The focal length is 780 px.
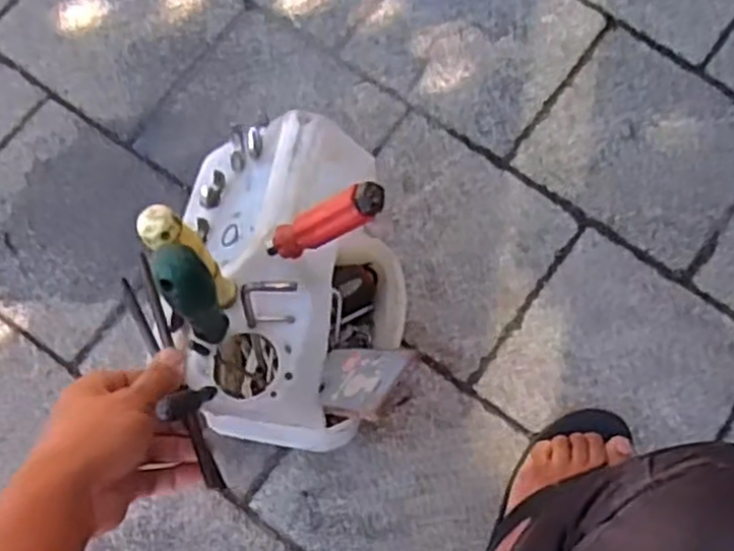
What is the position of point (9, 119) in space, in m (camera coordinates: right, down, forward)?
(-0.441, -0.192, 0.946)

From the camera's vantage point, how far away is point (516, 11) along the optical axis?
1.025 m

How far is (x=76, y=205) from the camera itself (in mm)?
909

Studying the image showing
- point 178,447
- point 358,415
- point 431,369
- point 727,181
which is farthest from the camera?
point 727,181

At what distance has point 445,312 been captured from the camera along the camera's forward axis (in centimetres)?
89.6

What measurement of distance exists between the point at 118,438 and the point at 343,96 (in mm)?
613

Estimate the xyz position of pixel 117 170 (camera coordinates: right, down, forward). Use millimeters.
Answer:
(-300, -126, 925)

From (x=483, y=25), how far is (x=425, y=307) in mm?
374

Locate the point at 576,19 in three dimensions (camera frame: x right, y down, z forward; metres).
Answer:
(0.260, -0.317, 1.026)

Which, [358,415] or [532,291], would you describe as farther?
[532,291]

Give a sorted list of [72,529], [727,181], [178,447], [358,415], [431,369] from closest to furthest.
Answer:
[72,529]
[178,447]
[358,415]
[431,369]
[727,181]

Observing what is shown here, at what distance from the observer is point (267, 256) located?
21.68 inches

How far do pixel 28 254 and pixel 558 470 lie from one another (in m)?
0.641

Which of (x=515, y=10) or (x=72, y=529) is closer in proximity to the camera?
(x=72, y=529)

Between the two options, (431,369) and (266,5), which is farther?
(266,5)

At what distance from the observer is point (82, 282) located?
34.65 inches

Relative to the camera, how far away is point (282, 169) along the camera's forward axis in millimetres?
561

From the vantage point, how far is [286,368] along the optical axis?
0.541m

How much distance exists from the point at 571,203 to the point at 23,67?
27.27 inches

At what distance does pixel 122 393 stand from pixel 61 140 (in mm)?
540

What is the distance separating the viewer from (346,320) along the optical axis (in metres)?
0.858

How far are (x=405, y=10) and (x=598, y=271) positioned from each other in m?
0.406

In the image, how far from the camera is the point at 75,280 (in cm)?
88.1
